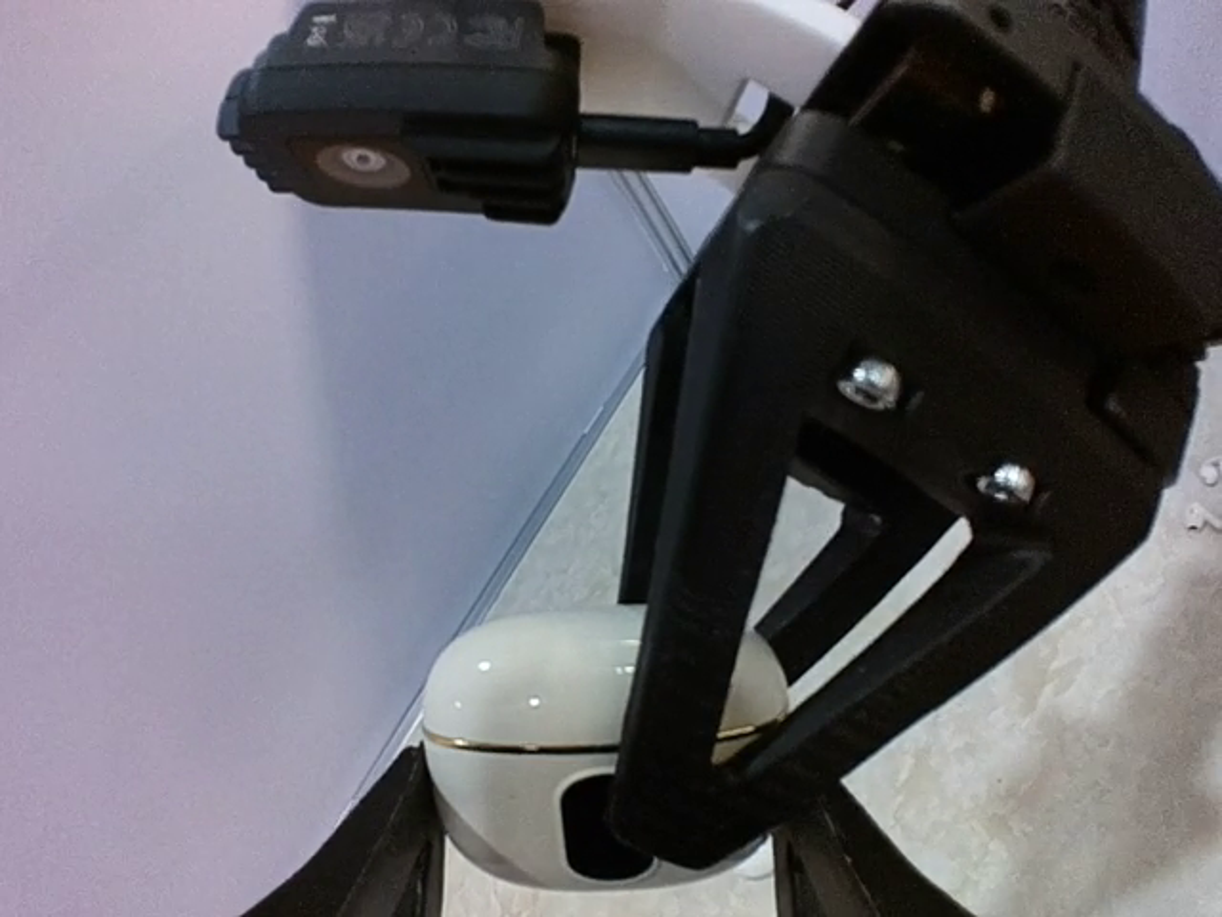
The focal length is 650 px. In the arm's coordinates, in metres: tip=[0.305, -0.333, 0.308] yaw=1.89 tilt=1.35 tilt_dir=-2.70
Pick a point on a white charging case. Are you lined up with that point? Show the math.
White charging case: pixel (527, 692)
Spot straight below the gripper: (607, 785)
Gap right in the picture ~ 0.003 m
Gap up in the picture ~ 0.004 m
Picture right, in the arm's axes = (cos(yaw), sin(yaw)) = (cos(1.89), sin(1.89)) = (-0.314, 0.949)
Picture up, in the arm's axes = (-sin(yaw), cos(yaw)) = (-0.949, -0.314)
Move = gap right * picture right + gap up * picture up = 0.003 * (-0.314, 0.949) + 0.004 * (-0.949, -0.314) = (-0.005, 0.002) m
Goal = tip + move = (0.305, -0.333) + (-0.005, 0.002) = (0.300, -0.331) m
Distance to move = sqrt((-0.005)**2 + 0.002**2) = 0.005 m
Lined up (within 0.02 m)? 0.005 < 0.02, so yes
